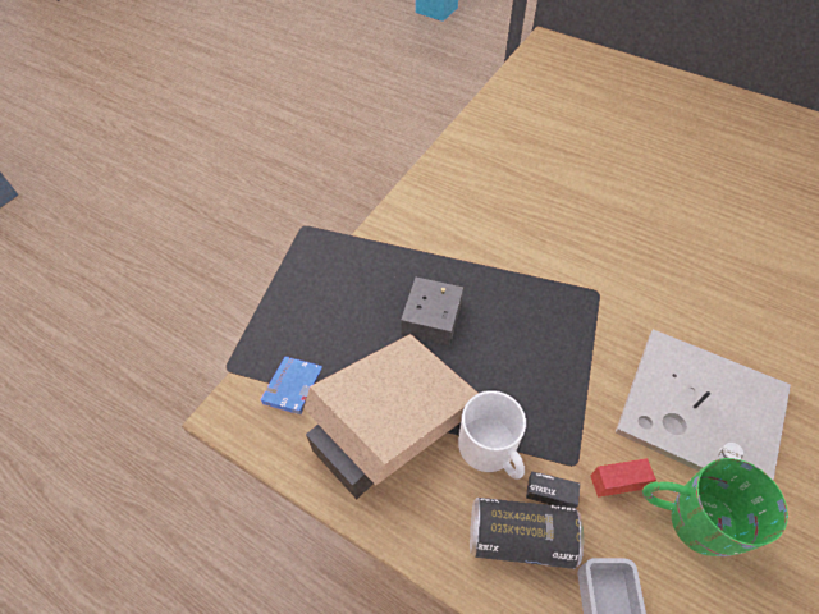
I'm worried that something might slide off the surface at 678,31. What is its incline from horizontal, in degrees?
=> 90°
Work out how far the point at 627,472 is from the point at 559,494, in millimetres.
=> 88 millimetres
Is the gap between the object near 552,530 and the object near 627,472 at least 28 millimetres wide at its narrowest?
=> yes
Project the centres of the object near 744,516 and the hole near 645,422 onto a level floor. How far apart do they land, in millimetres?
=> 134 millimetres
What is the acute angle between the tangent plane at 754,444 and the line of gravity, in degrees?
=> 90°
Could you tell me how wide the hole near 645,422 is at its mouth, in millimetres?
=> 20 millimetres
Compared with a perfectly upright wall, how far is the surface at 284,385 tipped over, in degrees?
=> 80°
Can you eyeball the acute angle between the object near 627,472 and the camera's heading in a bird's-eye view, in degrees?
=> 81°
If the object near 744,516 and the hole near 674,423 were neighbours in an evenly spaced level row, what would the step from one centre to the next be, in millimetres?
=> 124 millimetres
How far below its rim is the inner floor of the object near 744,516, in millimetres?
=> 97 millimetres
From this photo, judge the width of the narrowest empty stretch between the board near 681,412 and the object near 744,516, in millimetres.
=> 22 millimetres
